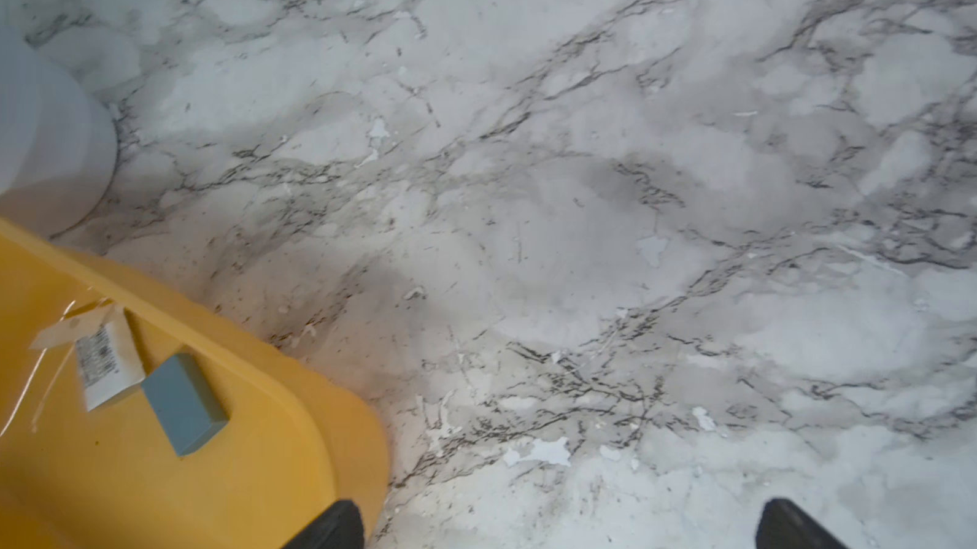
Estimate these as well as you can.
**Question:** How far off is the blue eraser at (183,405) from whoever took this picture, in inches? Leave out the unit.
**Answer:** 8.4

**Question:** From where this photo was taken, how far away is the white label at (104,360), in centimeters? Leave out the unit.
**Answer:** 22.2

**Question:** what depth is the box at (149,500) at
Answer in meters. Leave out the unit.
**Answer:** 0.218

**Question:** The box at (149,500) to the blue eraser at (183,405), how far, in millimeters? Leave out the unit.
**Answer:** 53

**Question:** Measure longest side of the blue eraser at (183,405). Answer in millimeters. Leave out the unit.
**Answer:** 48

